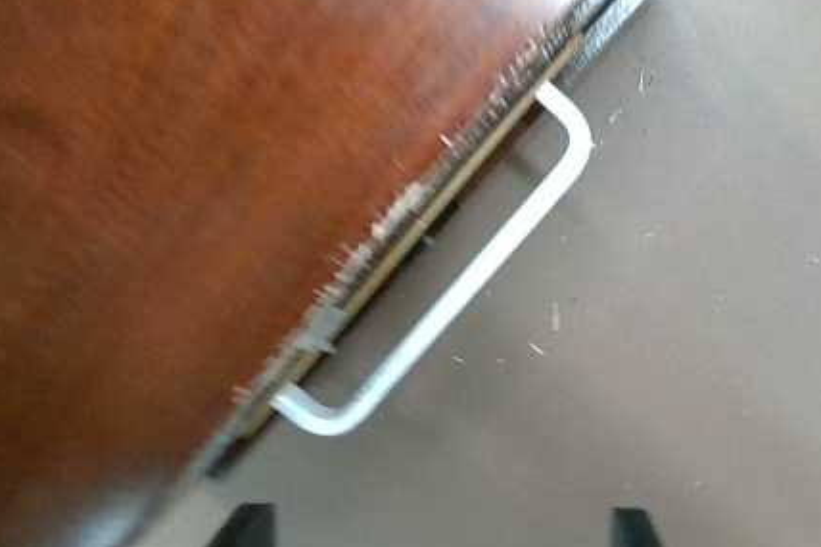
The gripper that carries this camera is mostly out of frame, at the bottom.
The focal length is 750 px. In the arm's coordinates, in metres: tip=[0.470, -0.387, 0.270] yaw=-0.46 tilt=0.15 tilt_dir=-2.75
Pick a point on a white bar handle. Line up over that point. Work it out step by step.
White bar handle: pixel (463, 292)
Spot straight below the gripper: (518, 269)
Gap right in the image ≈ -0.016 m
Gap up in the image ≈ 0.018 m (measured parallel to the ground, though from here the point appears below the landing spot)
Image right, in the arm's axes = (cos(yaw), sin(yaw)) = (cos(-0.46), sin(-0.46)) = (0.896, -0.444)
Image up, in the arm's axes = (-sin(yaw), cos(yaw)) = (0.444, 0.896)
Move = gap right × image right + gap up × image up = -0.016 × (0.896, -0.444) + 0.018 × (0.444, 0.896) = (-0.006, 0.023) m
Goal = tip + move = (0.470, -0.387) + (-0.006, 0.023) = (0.464, -0.364) m
Length of the move = √((-0.006)² + 0.023²) = 0.024 m
Lined up already (within 0.02 m)? 0.024 ≥ 0.02, so no
